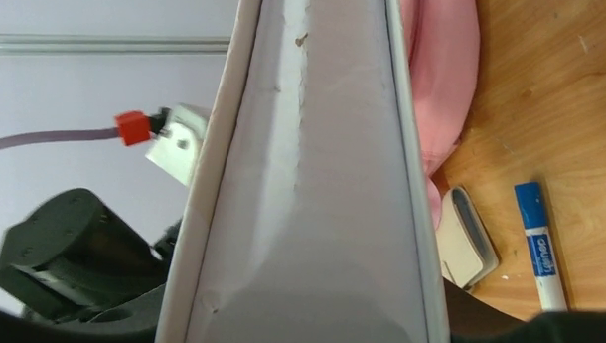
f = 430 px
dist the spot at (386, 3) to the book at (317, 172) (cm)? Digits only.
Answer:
4.8
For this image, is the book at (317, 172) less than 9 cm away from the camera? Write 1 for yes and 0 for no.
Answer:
1
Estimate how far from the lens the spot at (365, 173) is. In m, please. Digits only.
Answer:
0.075
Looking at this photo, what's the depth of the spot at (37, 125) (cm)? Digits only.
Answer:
89.3
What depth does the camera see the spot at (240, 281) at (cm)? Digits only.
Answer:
6.6
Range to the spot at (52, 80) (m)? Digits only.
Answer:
0.921
